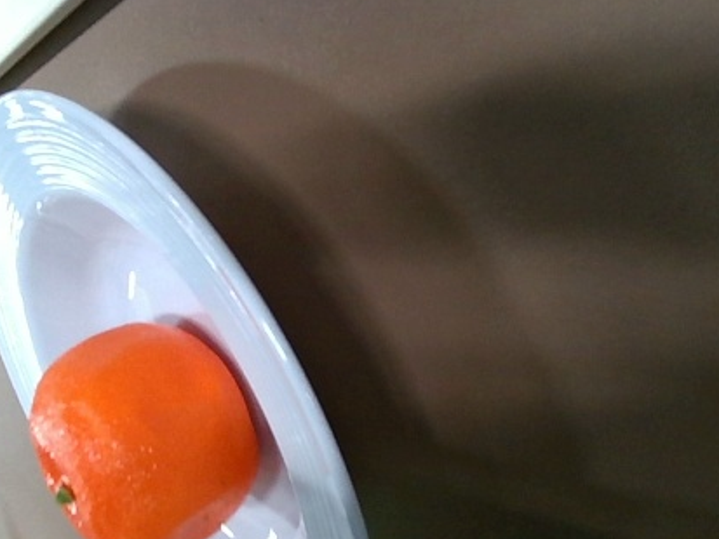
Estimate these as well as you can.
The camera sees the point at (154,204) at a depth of 6.1in.
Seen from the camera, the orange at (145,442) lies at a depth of 7.1in.
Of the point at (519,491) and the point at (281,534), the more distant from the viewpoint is the point at (281,534).
